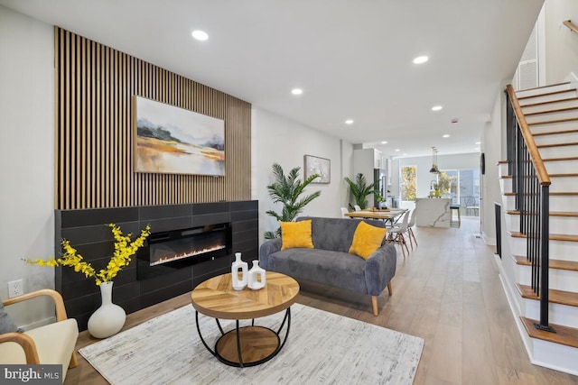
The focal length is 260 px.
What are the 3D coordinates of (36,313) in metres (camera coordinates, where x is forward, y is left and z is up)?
(2.25, 2.21, -1.06)

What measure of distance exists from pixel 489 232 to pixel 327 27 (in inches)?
229

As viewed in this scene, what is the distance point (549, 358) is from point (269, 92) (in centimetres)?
403

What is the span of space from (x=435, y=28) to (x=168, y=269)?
375cm

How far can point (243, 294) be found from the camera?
197cm

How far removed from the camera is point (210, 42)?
102 inches

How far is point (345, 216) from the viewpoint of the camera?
239 inches

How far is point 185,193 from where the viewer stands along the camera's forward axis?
3.39 metres

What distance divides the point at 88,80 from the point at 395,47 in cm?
311

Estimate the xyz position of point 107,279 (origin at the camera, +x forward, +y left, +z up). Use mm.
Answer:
(2379, 1680, -800)

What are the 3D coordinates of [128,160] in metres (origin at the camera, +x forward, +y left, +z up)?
(2.82, 1.75, 0.35)

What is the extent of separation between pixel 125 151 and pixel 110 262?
3.84ft

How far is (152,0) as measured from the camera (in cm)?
202

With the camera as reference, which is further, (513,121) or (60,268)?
(513,121)

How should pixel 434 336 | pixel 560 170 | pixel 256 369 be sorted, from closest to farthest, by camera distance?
1. pixel 256 369
2. pixel 434 336
3. pixel 560 170

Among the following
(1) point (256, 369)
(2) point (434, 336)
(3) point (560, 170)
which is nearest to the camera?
(1) point (256, 369)

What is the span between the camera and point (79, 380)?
1.73 metres

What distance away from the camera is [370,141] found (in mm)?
7910

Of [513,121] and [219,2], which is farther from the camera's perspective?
[513,121]

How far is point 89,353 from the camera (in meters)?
2.01

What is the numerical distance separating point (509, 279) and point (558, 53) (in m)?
3.56

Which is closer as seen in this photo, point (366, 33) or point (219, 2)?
point (219, 2)

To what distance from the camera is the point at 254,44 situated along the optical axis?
2.64 metres
